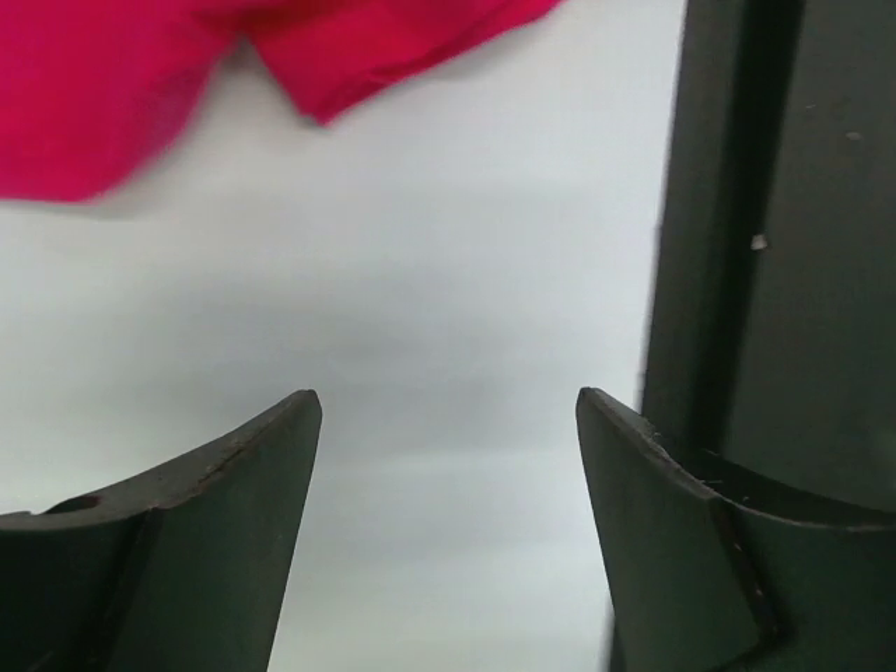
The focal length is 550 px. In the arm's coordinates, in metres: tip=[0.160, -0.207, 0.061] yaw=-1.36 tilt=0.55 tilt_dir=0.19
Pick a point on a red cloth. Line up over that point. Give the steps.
Red cloth: pixel (104, 77)
Going straight down, the gripper lands at: (450, 330)
Gap right in the image: about -0.104 m
Gap up in the image: about 0.086 m
Image right, in the arm's axes = (cos(yaw), sin(yaw)) = (cos(-1.36), sin(-1.36)) = (0.209, -0.978)
Image up, in the arm's axes = (-sin(yaw), cos(yaw)) = (0.978, 0.209)
Move = gap right * image right + gap up * image up = -0.104 * (0.209, -0.978) + 0.086 * (0.978, 0.209) = (0.062, 0.120) m
Target = tip + move = (0.160, -0.207) + (0.062, 0.120) = (0.222, -0.087) m
Length of the move = sqrt(0.062^2 + 0.120^2) = 0.135 m
Lined up before the move (within 0.02 m)? 0.135 >= 0.02, so no
